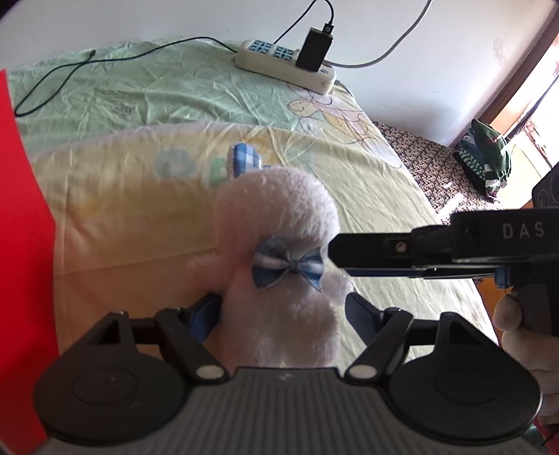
Q1. Could you estimate how far the point at (x=206, y=75) is from the camera? (in mm) No need to be exact.
A1. 305

Q2. What's the depth of the point at (x=414, y=262) in this frame? (in mm) No need to be exact.
A2. 104

Q3. Which is the far one, the point at (x=472, y=71) or the point at (x=496, y=114)?
A3. point at (x=496, y=114)

Q4. Next, the distance between the point at (x=472, y=71) and the point at (x=206, y=75). (in mm) No need to be exact.
A4. 931

Q5. What's the z-distance of the point at (x=277, y=264) from the camera? (in mm) No need to be exact.
A5. 111

Q6. How far from the point at (x=496, y=114) is the point at (x=277, y=264)? (in mm) No need to be exact.
A6. 1302

Q7. Can you estimate how far the point at (x=95, y=318) is from the point at (x=414, y=262)? (in mm) No need to be exact.
A7. 180

